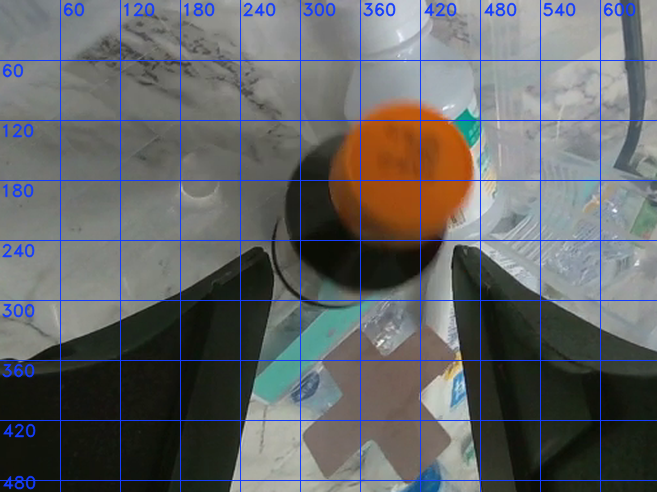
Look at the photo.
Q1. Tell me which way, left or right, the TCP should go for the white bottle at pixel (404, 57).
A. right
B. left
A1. A.

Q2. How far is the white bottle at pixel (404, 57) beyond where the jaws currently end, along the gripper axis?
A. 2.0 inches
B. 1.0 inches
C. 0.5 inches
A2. A.

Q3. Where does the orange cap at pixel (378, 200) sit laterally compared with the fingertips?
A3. 0.2 inches right

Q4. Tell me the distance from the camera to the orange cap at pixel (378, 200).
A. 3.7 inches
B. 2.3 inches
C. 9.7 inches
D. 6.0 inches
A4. A.

